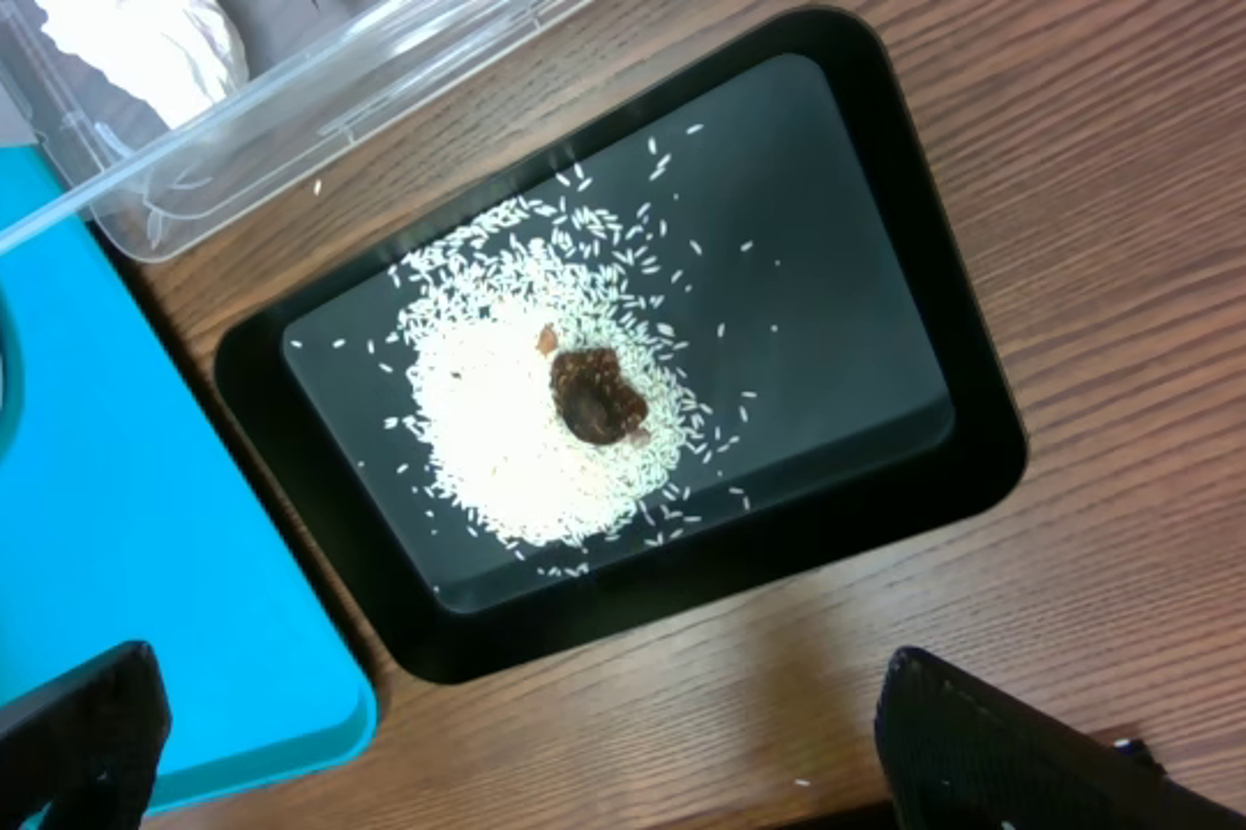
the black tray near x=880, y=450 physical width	198 mm
